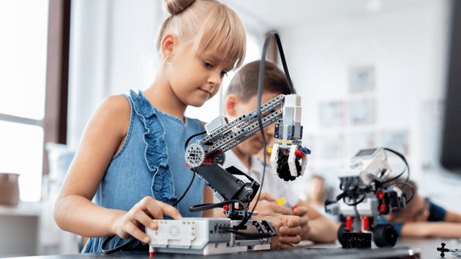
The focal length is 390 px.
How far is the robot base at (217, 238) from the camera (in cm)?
59.4
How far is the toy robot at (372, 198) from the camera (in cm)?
99.4
